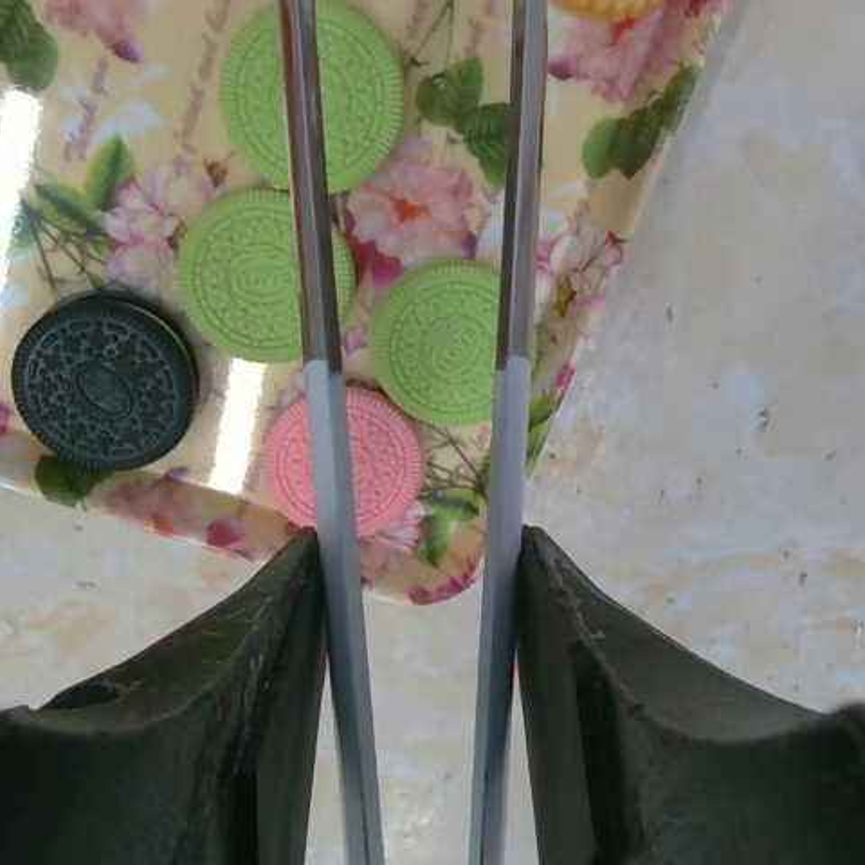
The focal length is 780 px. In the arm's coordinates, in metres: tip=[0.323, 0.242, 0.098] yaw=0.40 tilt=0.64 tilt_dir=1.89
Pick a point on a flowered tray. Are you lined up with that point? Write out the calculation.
Flowered tray: pixel (40, 100)
Going straight down, the gripper lands at: (416, 454)
Offset right in the image ~ -0.092 m
Offset up in the image ~ 0.090 m
Image right, in the arm's axes = (cos(yaw), sin(yaw)) = (cos(0.40), sin(0.40)) = (0.921, 0.389)
Image up, in the arm's axes = (-sin(yaw), cos(yaw)) = (-0.389, 0.921)
Move = offset right * image right + offset up * image up = -0.092 * (0.921, 0.389) + 0.090 * (-0.389, 0.921) = (-0.120, 0.047) m
New position = tip + move = (0.323, 0.242) + (-0.120, 0.047) = (0.203, 0.289) m
Length of the move = sqrt((-0.120)**2 + 0.047**2) = 0.129 m
Lined up (within 0.02 m)? 0.129 >= 0.02, so no
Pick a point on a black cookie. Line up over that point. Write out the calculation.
Black cookie: pixel (105, 368)
Going straight down, the gripper lands at: (416, 454)
Offset right in the image ~ -0.080 m
Offset up in the image ~ 0.025 m
Image right, in the arm's axes = (cos(yaw), sin(yaw)) = (cos(0.40), sin(0.40)) = (0.921, 0.389)
Image up, in the arm's axes = (-sin(yaw), cos(yaw)) = (-0.389, 0.921)
Move = offset right * image right + offset up * image up = -0.080 * (0.921, 0.389) + 0.025 * (-0.389, 0.921) = (-0.083, -0.008) m
New position = tip + move = (0.323, 0.242) + (-0.083, -0.008) = (0.240, 0.234) m
Length of the move = sqrt((-0.083)**2 + (-0.008)**2) = 0.083 m
Already lined up (within 0.02 m)? 0.083 >= 0.02, so no
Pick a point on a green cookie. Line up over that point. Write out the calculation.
Green cookie: pixel (236, 256)
Going straight down, the gripper lands at: (416, 454)
Offset right in the image ~ -0.045 m
Offset up in the image ~ 0.053 m
Image right, in the arm's axes = (cos(yaw), sin(yaw)) = (cos(0.40), sin(0.40)) = (0.921, 0.389)
Image up, in the arm's axes = (-sin(yaw), cos(yaw)) = (-0.389, 0.921)
Move = offset right * image right + offset up * image up = -0.045 * (0.921, 0.389) + 0.053 * (-0.389, 0.921) = (-0.062, 0.031) m
New position = tip + move = (0.323, 0.242) + (-0.062, 0.031) = (0.261, 0.273) m
Length of the move = sqrt((-0.062)**2 + 0.031**2) = 0.069 m
Already lined up (within 0.02 m)? 0.069 >= 0.02, so no
